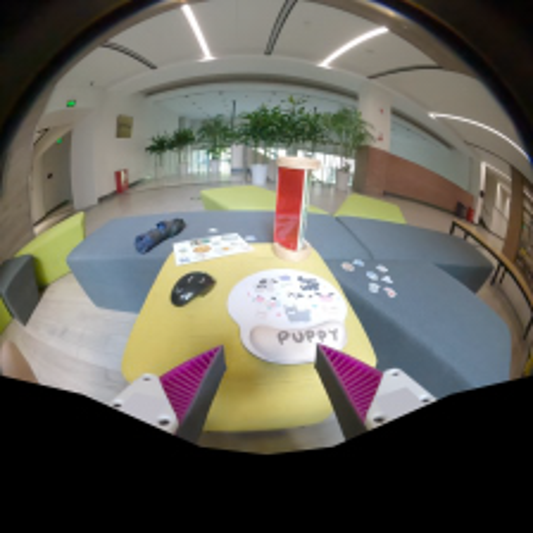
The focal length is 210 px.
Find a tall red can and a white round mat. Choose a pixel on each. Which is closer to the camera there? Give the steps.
Tall red can: pixel (291, 201), depth: about 46.3 cm
White round mat: pixel (289, 310), depth: about 36.1 cm
Compare the depths: 36.1 < 46.3
Answer: white round mat
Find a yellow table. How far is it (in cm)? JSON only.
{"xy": [179, 334], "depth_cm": 30.6}
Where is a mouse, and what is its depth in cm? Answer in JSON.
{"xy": [191, 291], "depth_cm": 37.2}
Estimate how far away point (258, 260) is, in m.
0.516
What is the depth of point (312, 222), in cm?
94.7
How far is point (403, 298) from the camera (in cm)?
46.8
